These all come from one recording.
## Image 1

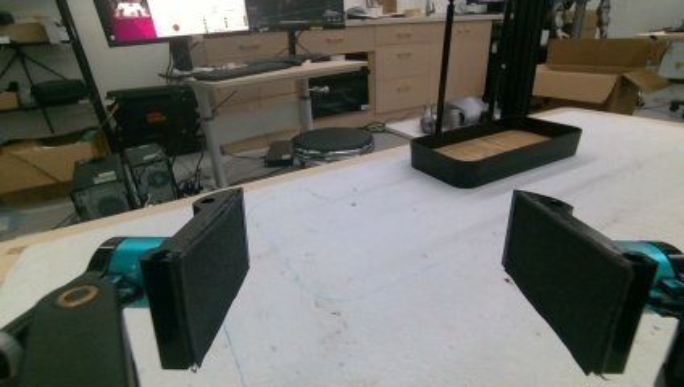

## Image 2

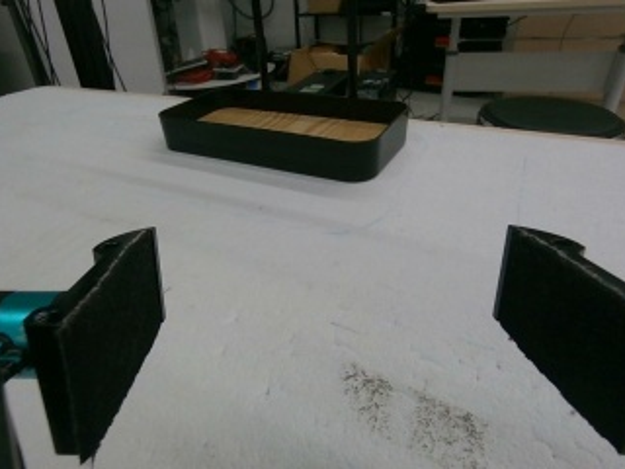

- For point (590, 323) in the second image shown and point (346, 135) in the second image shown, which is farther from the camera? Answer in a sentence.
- Between point (346, 135) in the second image shown and point (590, 323) in the second image shown, the one that lies farther from the camera is point (346, 135) in the second image shown.
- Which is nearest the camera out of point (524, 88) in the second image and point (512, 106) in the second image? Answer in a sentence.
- Looking at point (524, 88) in the second image and point (512, 106) in the second image, what sits nearer the lens is point (512, 106) in the second image.
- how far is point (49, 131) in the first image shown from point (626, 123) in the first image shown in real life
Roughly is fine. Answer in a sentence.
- From point (626, 123) in the first image shown to point (49, 131) in the first image shown it is 3.1 m.
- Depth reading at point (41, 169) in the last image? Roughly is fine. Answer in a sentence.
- In camera coordinates, point (41, 169) in the last image has a depth of 0.3 m.
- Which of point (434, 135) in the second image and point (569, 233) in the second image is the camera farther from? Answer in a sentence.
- Between point (434, 135) in the second image and point (569, 233) in the second image, the greater distance from the camera belongs to point (434, 135) in the second image.
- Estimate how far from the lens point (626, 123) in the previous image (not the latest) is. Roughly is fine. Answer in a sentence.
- Measured from the camera, point (626, 123) in the previous image (not the latest) is 0.5 m away.
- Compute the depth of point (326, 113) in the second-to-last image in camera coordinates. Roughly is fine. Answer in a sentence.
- Point (326, 113) in the second-to-last image appears at a camera distance of 2.7 m.
